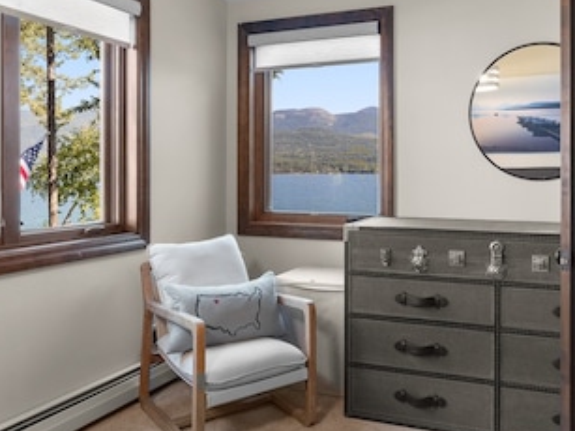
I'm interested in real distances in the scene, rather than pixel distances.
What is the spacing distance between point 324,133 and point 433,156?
2.47ft

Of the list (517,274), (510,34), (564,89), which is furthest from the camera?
(510,34)

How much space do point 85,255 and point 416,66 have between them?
2.00 meters

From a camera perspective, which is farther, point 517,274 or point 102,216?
point 102,216

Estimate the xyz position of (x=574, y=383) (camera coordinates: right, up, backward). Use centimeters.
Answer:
(89, -52, -179)

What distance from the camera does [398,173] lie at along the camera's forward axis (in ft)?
11.2

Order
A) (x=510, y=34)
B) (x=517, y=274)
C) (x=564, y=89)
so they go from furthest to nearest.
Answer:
1. (x=510, y=34)
2. (x=517, y=274)
3. (x=564, y=89)

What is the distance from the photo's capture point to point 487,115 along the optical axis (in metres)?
3.11

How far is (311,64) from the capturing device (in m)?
3.62

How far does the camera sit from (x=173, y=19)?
3416mm

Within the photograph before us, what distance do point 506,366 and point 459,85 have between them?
1.52 meters

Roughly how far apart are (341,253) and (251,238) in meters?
0.63

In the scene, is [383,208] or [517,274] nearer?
[517,274]

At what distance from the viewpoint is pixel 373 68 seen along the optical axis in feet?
11.5

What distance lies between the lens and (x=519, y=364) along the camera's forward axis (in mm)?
2527

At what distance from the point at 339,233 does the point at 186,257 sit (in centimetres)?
97

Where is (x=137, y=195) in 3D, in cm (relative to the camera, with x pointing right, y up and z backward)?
(-78, 12, -329)

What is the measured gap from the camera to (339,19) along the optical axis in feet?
11.4

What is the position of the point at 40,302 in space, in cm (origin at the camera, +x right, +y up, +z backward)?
(-106, -37, -280)

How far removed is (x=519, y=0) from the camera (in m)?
2.99

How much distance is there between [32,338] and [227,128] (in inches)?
68.0

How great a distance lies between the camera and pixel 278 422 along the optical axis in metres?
2.92
